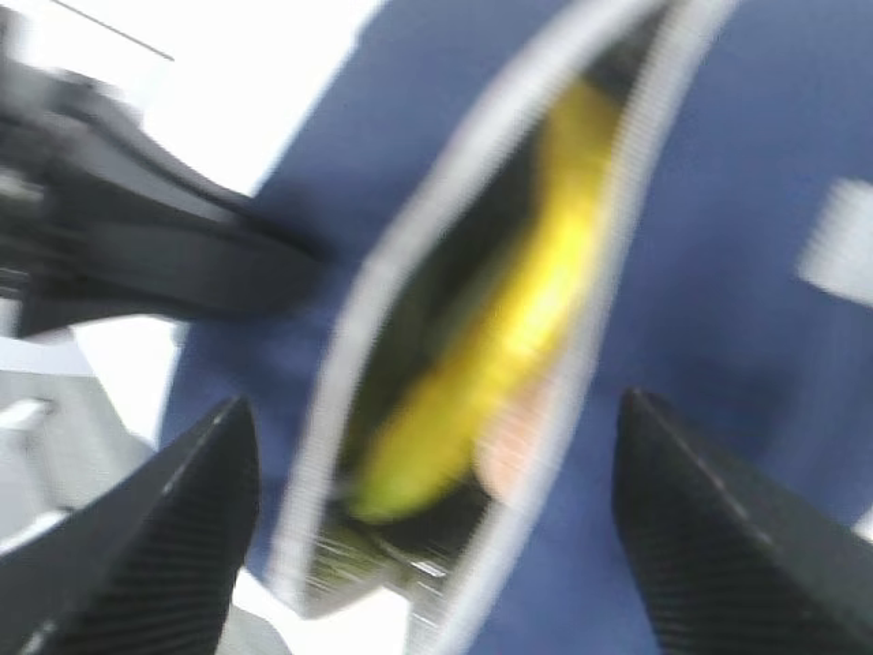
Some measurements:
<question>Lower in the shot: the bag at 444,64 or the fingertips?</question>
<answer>The fingertips are lower in the shot.</answer>
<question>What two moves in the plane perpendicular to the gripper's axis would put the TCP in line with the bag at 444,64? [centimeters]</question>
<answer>The gripper should go 0.4 centimeters right and 5.9 centimeters up.</answer>
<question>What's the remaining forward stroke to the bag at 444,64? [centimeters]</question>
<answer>That'd be 6.3 centimeters.</answer>
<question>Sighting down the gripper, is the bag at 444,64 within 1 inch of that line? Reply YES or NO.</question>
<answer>NO</answer>
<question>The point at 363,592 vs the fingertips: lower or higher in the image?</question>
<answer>In the image, the point at 363,592 appears lower than the fingertips.</answer>
